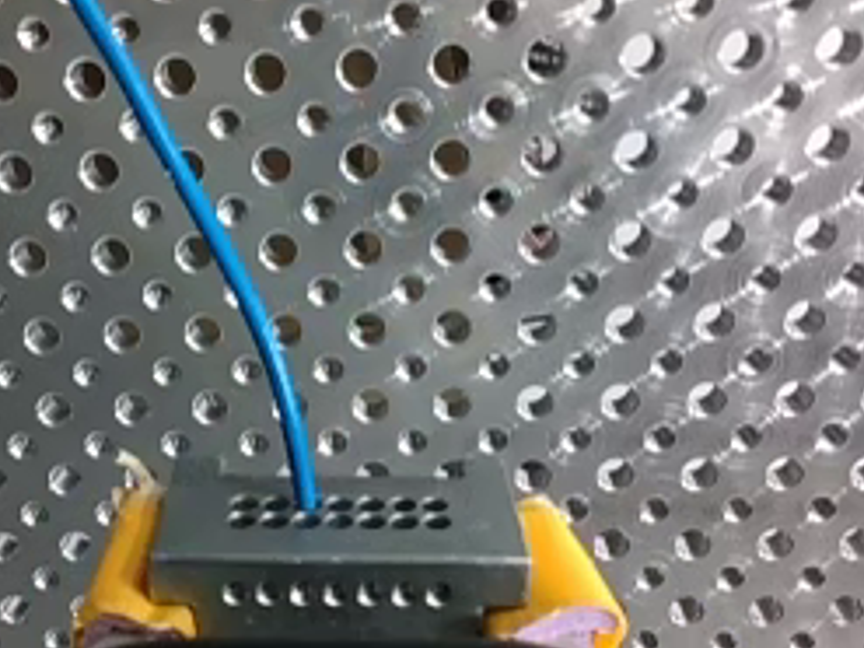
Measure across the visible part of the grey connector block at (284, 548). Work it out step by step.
Real size ~ 4.4 cm
Opposite edges: (155, 548), (522, 548)
Size in pixels = 522 - 155 = 367 px
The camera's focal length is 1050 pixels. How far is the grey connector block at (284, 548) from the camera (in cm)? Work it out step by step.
Depth = focal length * real size / size in pixels = 1050 * 4.4 / 367 = 12.6 cm
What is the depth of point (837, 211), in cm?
23.3
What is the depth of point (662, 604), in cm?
27.5
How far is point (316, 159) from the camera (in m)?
0.237
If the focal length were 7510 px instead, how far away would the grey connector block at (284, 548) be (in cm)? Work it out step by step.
Depth = focal length * real size / size in pixels = 7510 * 4.4 / 367 = 90.0 cm
